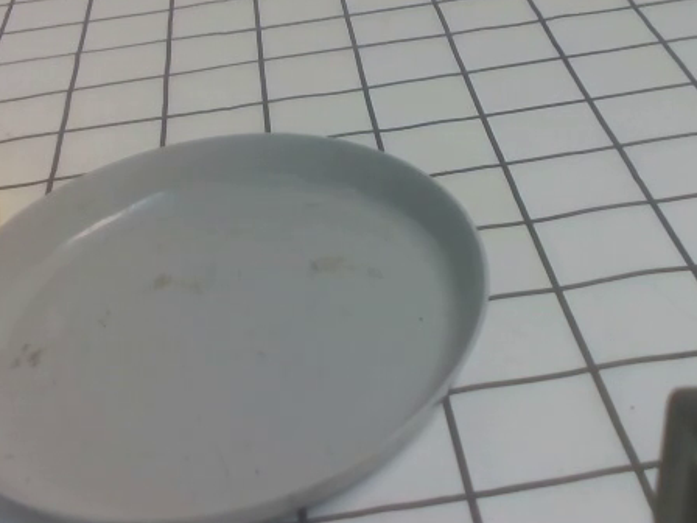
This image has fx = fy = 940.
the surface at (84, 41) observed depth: 53.9 centimetres.
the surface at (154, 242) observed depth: 38.3 centimetres.
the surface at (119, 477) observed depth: 29.4 centimetres.
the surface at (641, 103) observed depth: 43.0 centimetres.
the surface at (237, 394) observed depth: 31.4 centimetres.
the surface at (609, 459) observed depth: 28.1 centimetres.
